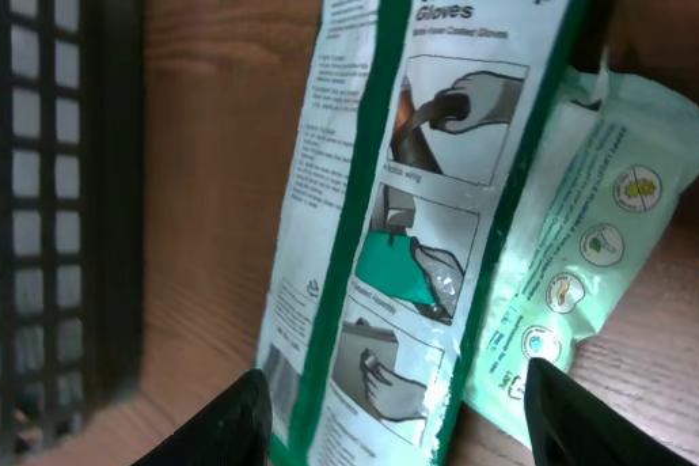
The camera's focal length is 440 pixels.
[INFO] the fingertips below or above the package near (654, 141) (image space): below
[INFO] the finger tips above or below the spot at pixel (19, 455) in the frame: above
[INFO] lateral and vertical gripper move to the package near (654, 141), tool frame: right by 7.3cm / up by 4.6cm
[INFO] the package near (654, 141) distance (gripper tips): 10.0cm
